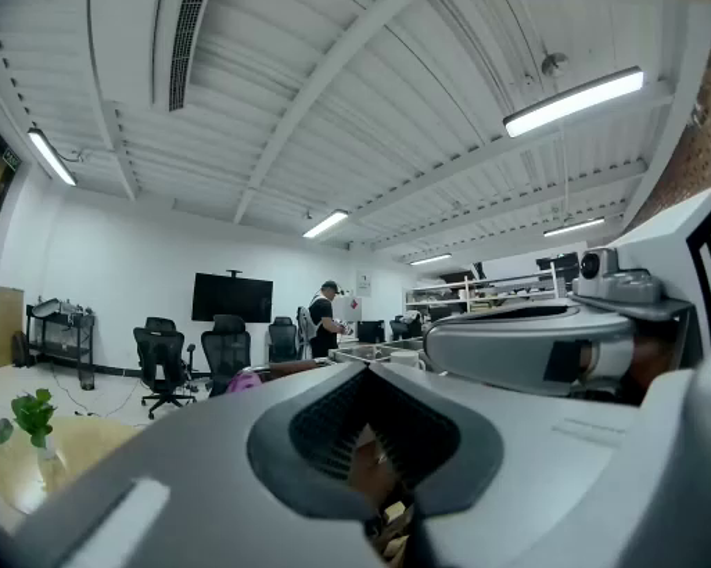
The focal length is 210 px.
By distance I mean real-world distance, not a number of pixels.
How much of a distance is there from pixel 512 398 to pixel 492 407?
11 millimetres

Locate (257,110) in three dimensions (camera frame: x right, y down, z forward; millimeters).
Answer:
(-1014, -1680, 1551)

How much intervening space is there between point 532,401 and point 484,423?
0.074ft

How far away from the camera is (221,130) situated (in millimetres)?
1722

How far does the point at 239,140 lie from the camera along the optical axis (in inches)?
74.52

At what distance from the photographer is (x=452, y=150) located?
2.073 metres

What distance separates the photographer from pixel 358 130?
6.170 ft

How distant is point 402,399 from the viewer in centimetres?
8.4

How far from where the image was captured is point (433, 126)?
5.814ft

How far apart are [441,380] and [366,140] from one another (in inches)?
99.34

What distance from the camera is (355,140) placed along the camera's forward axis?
2.006 m

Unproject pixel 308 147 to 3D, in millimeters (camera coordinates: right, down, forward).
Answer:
(-568, -1561, 2087)

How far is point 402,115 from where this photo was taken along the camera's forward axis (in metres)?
1.674

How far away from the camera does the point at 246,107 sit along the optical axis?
1.505 meters

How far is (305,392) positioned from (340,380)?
1.8cm

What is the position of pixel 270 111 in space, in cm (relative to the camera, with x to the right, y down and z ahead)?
(-87.6, -167.8, 159.1)

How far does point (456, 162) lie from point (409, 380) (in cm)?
289.4
